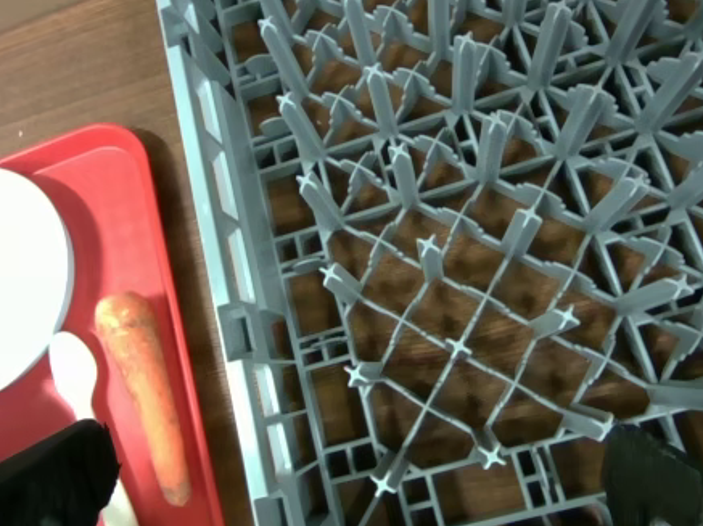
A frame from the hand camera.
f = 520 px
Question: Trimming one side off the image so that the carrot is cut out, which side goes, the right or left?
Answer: Left

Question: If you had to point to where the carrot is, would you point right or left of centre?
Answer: Left

